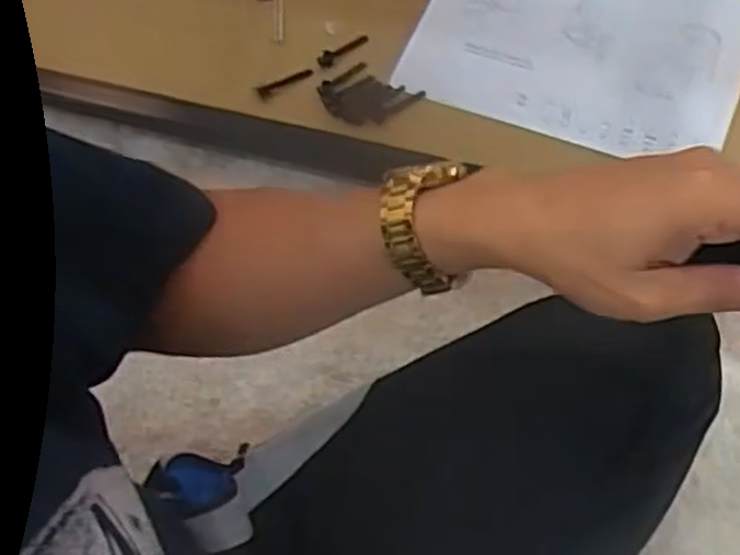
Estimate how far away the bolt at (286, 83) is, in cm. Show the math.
Opposite edges: (255, 94), (313, 73)
True size ≈ 5.5 cm
Size in the image = √((313 - 255)² + (94 - 73)²) = 62 px
Focal length ≈ 830 px
Depth = focal length × true size / size in the image = 830 × 5.5 / 62 = 73.6 cm
